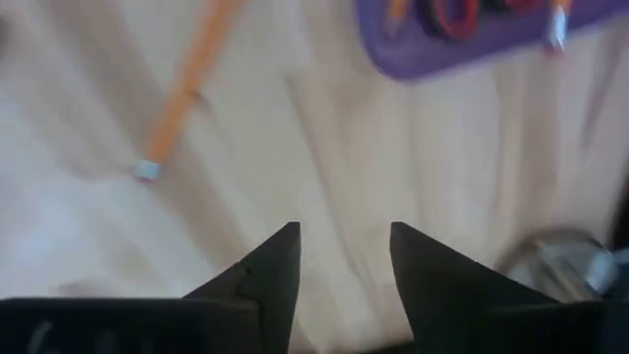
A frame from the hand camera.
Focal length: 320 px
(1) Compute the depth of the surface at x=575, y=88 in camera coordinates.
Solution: 0.216 m
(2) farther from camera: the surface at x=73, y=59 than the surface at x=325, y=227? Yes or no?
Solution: no
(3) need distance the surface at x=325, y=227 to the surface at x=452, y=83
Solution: 0.139 m
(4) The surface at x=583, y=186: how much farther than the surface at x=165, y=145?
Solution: 0.054 m
